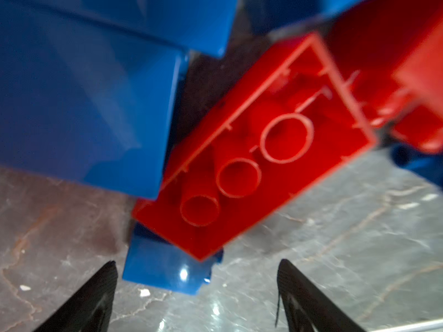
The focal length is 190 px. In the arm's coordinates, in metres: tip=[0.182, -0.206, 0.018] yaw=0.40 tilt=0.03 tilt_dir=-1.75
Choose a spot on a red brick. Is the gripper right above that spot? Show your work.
Red brick: at (264, 149)
Where the gripper would land: (197, 269)
Gap right in the image ≈ 0.018 m
Gap up in the image ≈ 0.070 m
Image right, in the arm's axes = (cos(yaw), sin(yaw)) = (cos(0.40), sin(0.40)) = (0.921, 0.389)
Image up, in the arm's axes = (-sin(yaw), cos(yaw)) = (-0.389, 0.921)
Move = gap right × image right + gap up × image up = 0.018 × (0.921, 0.389) + 0.070 × (-0.389, 0.921) = (-0.011, 0.071) m
Target = tip + move = (0.182, -0.206) + (-0.011, 0.071) = (0.171, -0.135) m
Length of the move = √((-0.011)² + 0.071²) = 0.072 m
Lined up (within 0.02 m)? 0.072 ≥ 0.02, so no
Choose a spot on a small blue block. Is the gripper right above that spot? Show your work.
Small blue block: at (163, 270)
Where the gripper would land: (197, 269)
Gap right in the image ≈ -0.016 m
Gap up in the image ≈ 0.009 m
Image right, in the arm's axes = (cos(yaw), sin(yaw)) = (cos(0.40), sin(0.40)) = (0.921, 0.389)
Image up, in the arm's axes = (-sin(yaw), cos(yaw)) = (-0.389, 0.921)
Move = gap right × image right + gap up × image up = -0.016 × (0.921, 0.389) + 0.009 × (-0.389, 0.921) = (-0.018, 0.002) m
Target = tip + move = (0.182, -0.206) + (-0.018, 0.002) = (0.164, -0.204) m
Length of the move = √((-0.018)² + 0.002²) = 0.018 m
Lined up (within 0.02 m)? 0.018 < 0.02, so yes
